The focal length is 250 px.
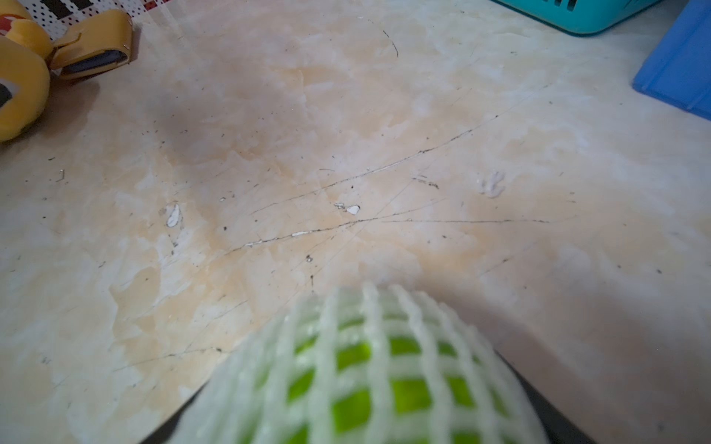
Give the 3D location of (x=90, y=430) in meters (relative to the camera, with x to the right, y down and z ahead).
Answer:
(-0.118, 0.087, 0.109)

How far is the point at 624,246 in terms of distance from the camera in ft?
0.374

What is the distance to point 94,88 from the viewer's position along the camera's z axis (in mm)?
276

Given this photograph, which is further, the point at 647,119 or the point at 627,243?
the point at 647,119

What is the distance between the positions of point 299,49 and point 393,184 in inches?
7.44

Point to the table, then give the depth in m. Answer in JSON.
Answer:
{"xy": [346, 173], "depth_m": 0.160}

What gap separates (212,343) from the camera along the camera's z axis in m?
0.120

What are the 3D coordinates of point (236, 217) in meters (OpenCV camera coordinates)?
(-0.076, -0.001, 0.156)

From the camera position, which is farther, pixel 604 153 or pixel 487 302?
pixel 604 153

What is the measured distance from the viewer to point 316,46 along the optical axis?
0.815 feet

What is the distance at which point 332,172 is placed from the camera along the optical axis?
162 mm

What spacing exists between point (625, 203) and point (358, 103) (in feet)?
0.554

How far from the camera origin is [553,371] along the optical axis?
3.76 inches

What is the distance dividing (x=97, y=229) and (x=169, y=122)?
0.101m

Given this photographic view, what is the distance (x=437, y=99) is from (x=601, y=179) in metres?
0.107

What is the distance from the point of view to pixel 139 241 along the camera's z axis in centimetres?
15.8

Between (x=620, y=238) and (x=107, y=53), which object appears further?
(x=107, y=53)

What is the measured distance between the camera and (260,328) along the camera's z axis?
0.120 metres
